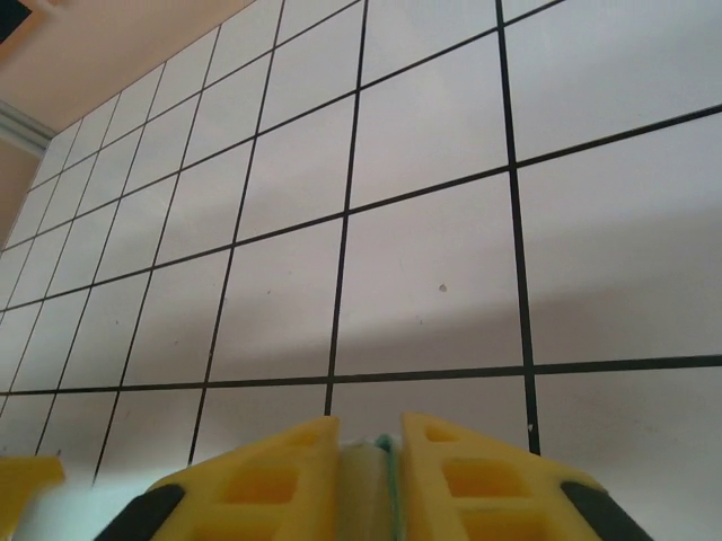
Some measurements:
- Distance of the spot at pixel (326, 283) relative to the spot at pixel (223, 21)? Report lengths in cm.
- It's about 39.5cm.
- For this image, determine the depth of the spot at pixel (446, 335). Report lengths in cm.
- Depth: 20.5cm.
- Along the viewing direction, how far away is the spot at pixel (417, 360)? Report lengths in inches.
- Estimated at 8.2in.
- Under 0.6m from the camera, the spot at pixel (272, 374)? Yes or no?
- yes
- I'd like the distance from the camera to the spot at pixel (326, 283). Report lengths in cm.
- Roughly 25.9cm from the viewpoint.
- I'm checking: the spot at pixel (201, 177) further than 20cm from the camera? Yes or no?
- yes
